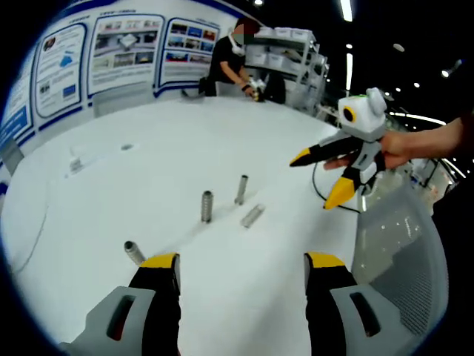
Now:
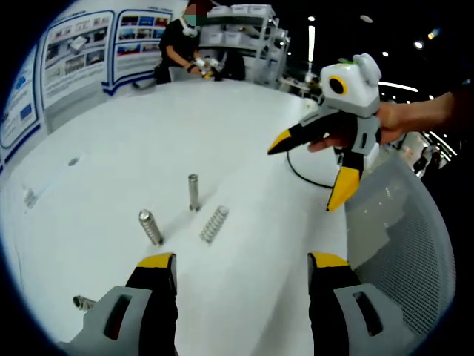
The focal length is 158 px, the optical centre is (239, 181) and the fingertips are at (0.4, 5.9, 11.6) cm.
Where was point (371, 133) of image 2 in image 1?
[371, 155]
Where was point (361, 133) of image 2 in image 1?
[362, 154]
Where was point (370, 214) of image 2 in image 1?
[379, 237]
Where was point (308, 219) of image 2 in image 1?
[326, 230]
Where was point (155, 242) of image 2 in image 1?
[204, 219]
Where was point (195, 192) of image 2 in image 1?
[243, 189]
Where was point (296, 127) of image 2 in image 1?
[315, 147]
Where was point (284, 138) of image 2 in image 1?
[304, 154]
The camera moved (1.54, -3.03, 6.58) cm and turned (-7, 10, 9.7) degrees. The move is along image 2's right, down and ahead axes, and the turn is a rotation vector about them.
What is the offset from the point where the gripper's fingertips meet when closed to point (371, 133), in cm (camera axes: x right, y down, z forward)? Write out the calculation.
Same point in image 1: (371, 155)
Lens distortion: too large to triangulate
Depth ≈ 12.4 cm
Right of the camera ≈ 14.7 cm
Down from the camera ≈ -5.3 cm
From the fingertips = (right, down, depth) − fingertips = (14.7, -5.3, 12.4) − (0.4, 5.9, 11.6) = (14.3, -11.2, 0.8) cm
Would closing now pinch that exact spot? no
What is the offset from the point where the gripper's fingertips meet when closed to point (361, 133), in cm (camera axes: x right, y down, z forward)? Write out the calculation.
Same point in image 1: (362, 154)
Lens distortion: too large to triangulate
Depth ≈ 13.5 cm
Right of the camera ≈ 14.0 cm
Down from the camera ≈ -5.6 cm
From the fingertips = (right, down, depth) − fingertips = (14.0, -5.6, 13.5) − (0.4, 5.9, 11.6) = (13.6, -11.5, 1.9) cm
Would closing now pinch that exact spot? no
